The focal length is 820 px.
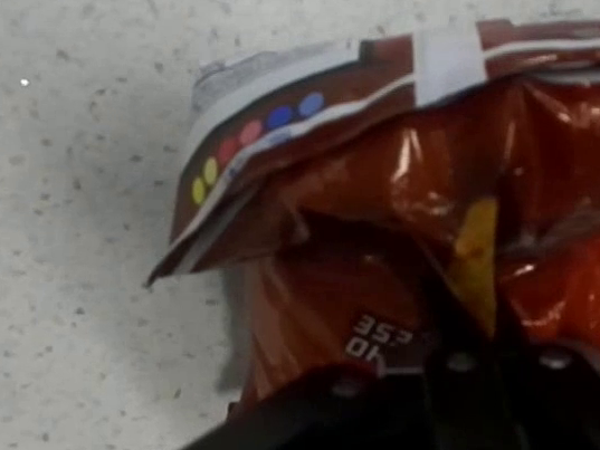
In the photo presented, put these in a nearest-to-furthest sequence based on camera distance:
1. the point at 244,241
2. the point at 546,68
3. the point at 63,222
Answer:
the point at 546,68 → the point at 244,241 → the point at 63,222

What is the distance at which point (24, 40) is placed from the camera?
0.19m

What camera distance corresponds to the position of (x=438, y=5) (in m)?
0.19

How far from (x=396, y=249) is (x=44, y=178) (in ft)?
0.35

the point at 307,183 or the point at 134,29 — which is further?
the point at 134,29

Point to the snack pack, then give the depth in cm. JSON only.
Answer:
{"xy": [587, 149], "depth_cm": 12.8}

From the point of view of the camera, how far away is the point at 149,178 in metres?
0.21

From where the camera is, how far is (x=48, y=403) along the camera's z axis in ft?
0.81

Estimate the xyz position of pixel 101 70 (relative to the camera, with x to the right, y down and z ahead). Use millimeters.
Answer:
(-48, -37, 197)

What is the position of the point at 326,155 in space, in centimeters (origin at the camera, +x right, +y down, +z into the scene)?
(0.4, -1.1, 13.6)

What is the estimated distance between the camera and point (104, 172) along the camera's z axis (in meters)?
0.21

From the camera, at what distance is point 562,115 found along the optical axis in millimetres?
126

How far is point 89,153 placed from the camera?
0.680 feet

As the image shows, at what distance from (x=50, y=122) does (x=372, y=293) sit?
0.10 m

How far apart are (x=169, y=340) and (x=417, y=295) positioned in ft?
0.36

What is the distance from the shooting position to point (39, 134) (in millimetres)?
205

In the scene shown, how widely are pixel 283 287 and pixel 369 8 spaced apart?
7.5 centimetres

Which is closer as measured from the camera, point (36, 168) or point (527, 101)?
point (527, 101)
